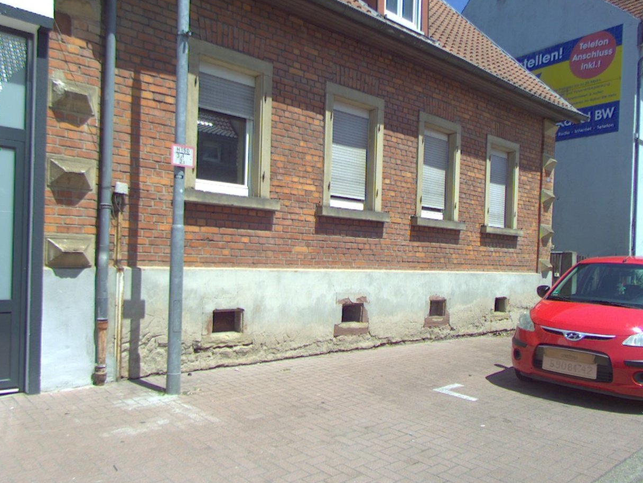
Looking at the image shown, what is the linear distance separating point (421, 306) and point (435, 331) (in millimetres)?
604

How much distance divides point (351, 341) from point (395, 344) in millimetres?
984

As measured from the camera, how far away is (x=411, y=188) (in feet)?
28.5

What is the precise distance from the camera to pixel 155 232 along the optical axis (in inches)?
222

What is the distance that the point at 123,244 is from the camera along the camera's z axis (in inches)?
214

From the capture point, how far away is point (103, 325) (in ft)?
16.8

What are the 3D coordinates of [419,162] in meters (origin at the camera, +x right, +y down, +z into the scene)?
(1.60, -1.25, 8.82)

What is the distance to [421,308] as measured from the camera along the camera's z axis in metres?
8.76

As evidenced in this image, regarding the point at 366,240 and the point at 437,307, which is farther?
the point at 437,307

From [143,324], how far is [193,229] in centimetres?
120

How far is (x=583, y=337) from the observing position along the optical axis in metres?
5.65

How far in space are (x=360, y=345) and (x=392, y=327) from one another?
2.53 feet

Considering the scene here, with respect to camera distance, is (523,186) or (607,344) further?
(523,186)

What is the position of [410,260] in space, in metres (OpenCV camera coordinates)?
(1.43, 0.30, 8.69)

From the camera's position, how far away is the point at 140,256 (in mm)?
5528

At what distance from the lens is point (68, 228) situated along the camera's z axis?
16.4 feet

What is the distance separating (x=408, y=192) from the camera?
8.64m

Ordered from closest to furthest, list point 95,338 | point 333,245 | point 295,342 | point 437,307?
point 95,338, point 295,342, point 333,245, point 437,307

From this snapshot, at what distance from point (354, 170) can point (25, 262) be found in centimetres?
479

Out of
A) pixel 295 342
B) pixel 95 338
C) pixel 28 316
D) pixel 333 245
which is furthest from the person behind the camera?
pixel 333 245

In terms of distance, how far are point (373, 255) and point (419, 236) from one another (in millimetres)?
1139

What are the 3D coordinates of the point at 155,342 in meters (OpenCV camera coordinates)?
(-1.82, 1.06, 5.58)

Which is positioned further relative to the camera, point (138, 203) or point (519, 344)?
point (519, 344)
